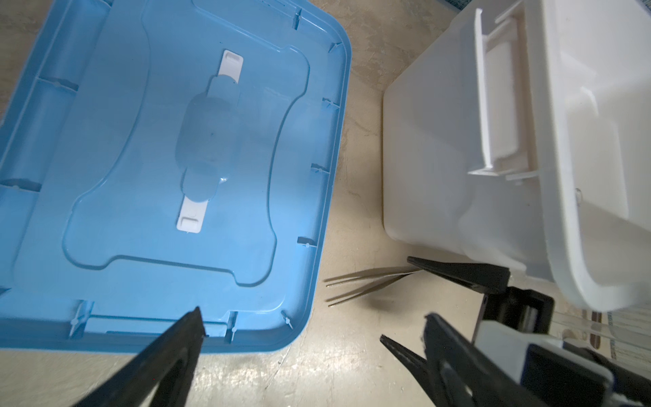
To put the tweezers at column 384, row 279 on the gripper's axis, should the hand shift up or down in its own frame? down
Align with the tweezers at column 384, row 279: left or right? right
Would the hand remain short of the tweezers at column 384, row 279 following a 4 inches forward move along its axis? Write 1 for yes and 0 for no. 1
